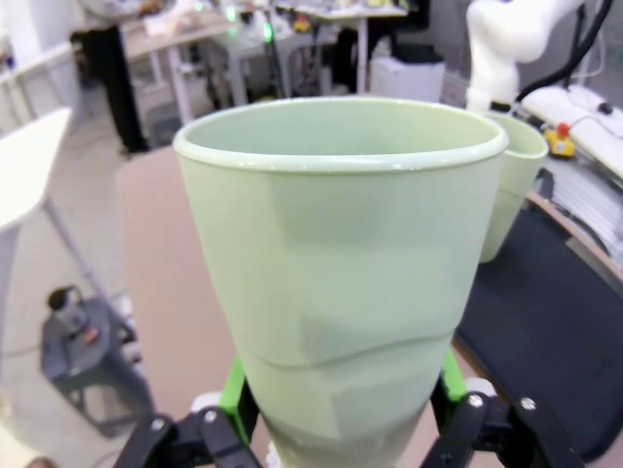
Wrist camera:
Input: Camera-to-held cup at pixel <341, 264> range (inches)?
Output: 2.5
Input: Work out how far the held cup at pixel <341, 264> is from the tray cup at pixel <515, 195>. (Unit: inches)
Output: 12.5
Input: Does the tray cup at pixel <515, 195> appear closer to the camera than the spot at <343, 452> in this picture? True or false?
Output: false
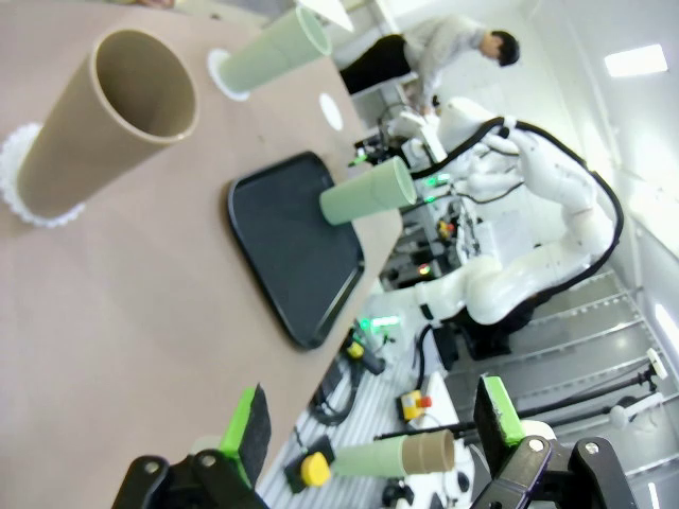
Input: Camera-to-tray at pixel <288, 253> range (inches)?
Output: 22.5
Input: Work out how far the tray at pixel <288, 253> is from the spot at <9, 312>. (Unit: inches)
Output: 15.8
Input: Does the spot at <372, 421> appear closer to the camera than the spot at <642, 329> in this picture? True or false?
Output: true
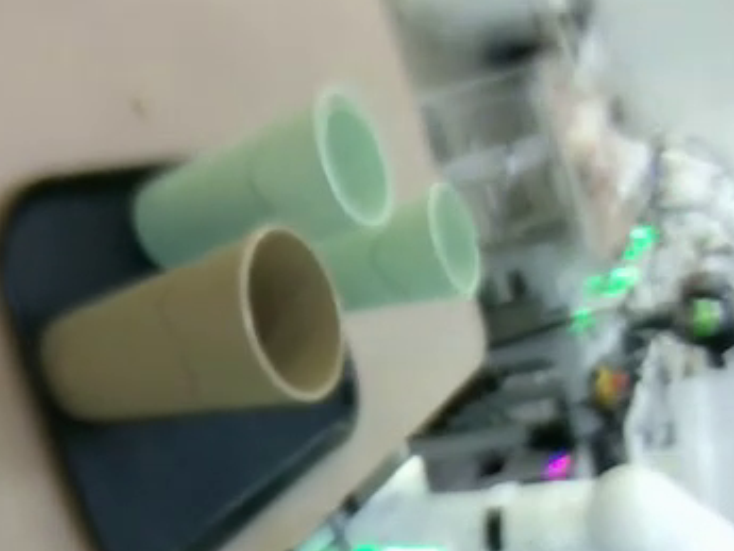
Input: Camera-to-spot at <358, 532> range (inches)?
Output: 36.9
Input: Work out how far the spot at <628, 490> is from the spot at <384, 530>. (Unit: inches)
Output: 12.5
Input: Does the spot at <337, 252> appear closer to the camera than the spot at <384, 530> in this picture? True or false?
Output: true
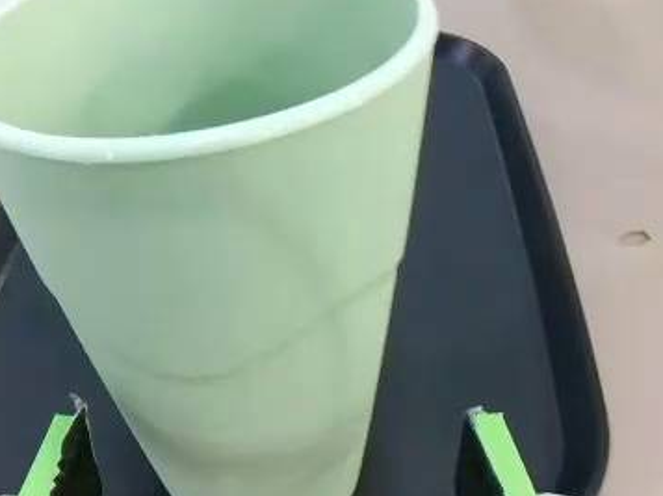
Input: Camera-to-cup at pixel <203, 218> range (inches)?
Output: 3.5
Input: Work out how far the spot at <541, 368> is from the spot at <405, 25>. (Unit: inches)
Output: 6.5
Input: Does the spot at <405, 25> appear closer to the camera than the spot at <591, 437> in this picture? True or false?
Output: true
